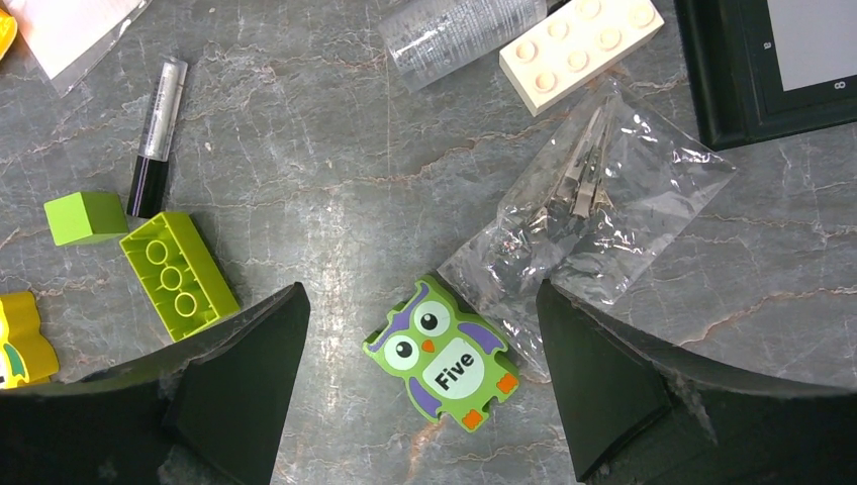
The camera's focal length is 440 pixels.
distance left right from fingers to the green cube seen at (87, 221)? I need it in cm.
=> For the green cube seen at (87, 221): 18.0 centimetres to the left.
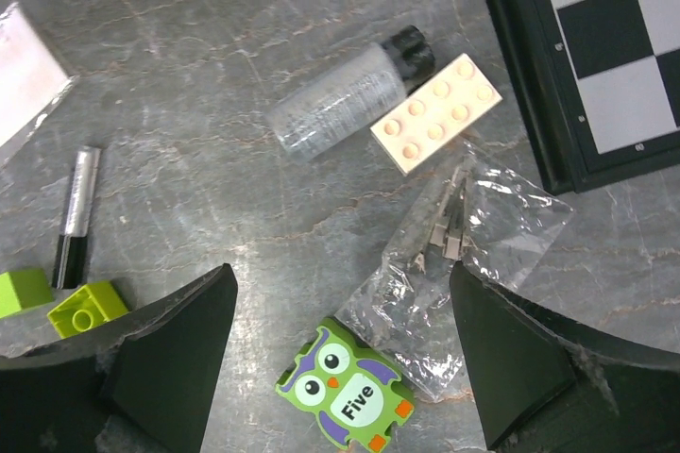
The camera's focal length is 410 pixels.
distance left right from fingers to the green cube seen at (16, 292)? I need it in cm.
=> For the green cube seen at (16, 292): 19.5 centimetres to the left.
